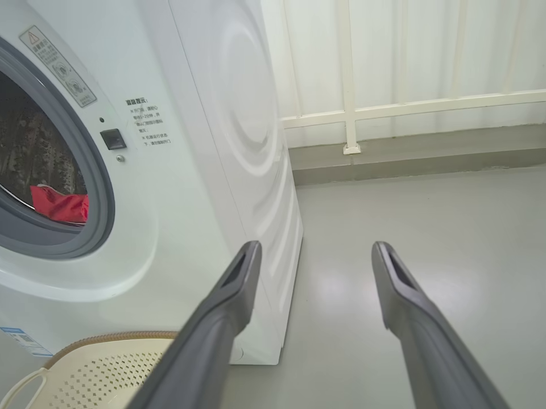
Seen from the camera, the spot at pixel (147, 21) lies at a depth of 9.3 inches.
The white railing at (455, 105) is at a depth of 36.6 inches.
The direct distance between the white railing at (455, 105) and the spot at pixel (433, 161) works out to 8.3 inches.
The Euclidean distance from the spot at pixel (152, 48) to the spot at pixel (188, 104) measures 2.2 inches.
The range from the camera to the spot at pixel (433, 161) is 38.0 inches.
